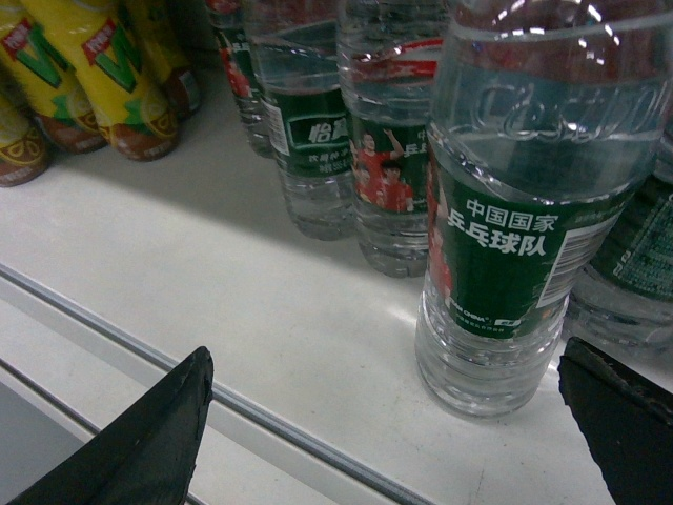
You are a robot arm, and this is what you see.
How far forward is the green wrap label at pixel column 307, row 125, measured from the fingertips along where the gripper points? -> 163 millimetres
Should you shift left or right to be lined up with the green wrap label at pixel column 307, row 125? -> left
